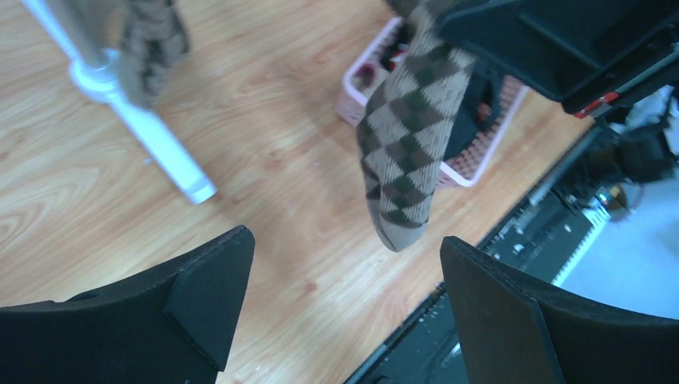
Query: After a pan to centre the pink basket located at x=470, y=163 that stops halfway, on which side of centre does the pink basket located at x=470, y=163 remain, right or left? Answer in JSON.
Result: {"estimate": "right"}
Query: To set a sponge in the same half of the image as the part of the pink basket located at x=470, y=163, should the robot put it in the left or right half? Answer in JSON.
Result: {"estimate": "right"}
